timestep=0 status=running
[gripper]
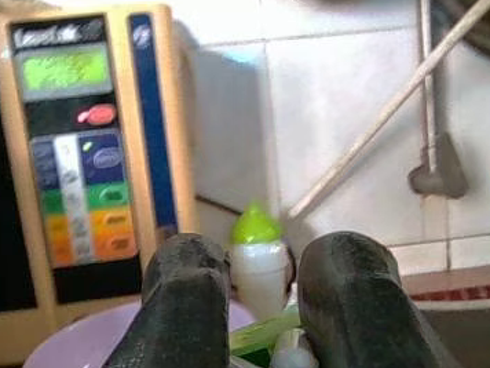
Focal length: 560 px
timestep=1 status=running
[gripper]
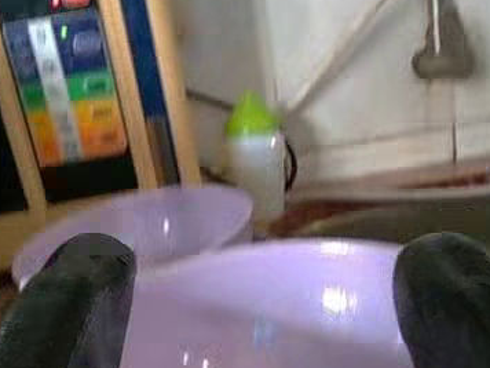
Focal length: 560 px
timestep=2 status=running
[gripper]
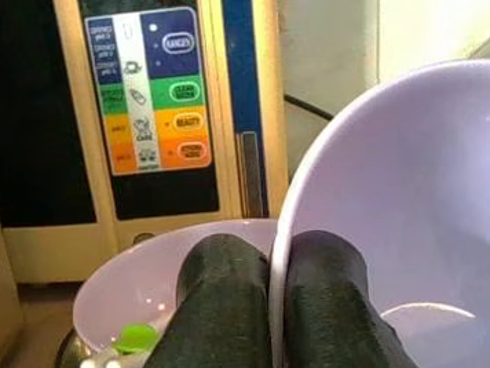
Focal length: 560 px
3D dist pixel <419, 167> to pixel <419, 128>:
0.011 metres
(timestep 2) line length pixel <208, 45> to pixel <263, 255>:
0.268 metres
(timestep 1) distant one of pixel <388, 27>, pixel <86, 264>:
Pixel <388, 27>
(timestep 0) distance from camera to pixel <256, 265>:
0.497 metres
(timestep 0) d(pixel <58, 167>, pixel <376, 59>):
0.358 metres
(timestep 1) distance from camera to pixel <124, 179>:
0.419 metres
